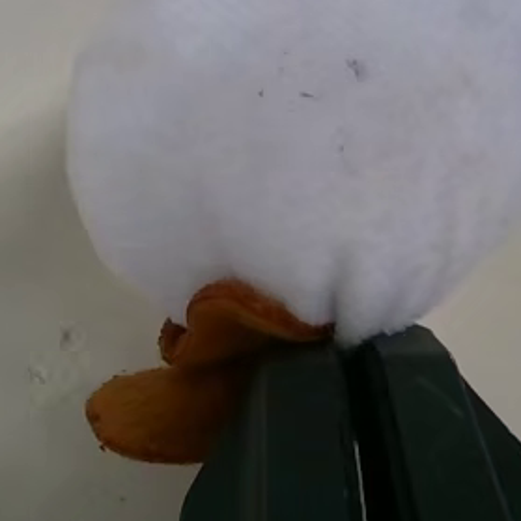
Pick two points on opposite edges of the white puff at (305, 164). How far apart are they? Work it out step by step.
Physical span ≈ 5.2 cm
Edges: (141, 6), (443, 298)
Span in pixels = sqrt((443 - 141)^2 + (298 - 6)^2) = 420 px
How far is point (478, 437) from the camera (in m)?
0.07
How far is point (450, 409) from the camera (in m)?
0.07
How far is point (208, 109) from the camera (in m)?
0.08
